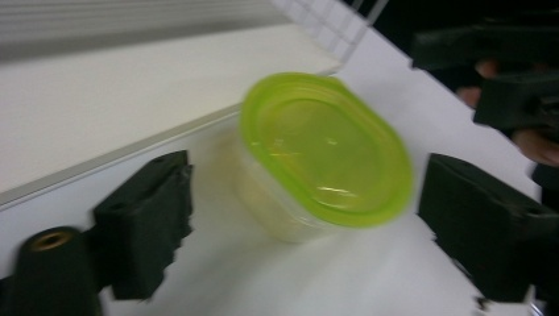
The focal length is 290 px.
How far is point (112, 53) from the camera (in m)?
0.196
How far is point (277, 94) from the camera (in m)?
0.162
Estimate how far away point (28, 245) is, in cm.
6.0
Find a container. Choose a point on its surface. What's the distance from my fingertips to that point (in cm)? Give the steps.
Where the fingertips would meet: pixel (304, 177), depth: about 11.4 cm
Container: pixel (323, 178), depth: about 14.2 cm
Ahead = object depth - fingertip depth = 14.2 - 11.4 = 2.8 cm
Right of the fingertips: about 1.2 cm
Down from the fingertips: about 0.2 cm
Total distance = sqrt(ahead^2 + right^2 + down^2) = sqrt(2.8^2 + 1.2^2 + 0.2^2) = 3.1 cm
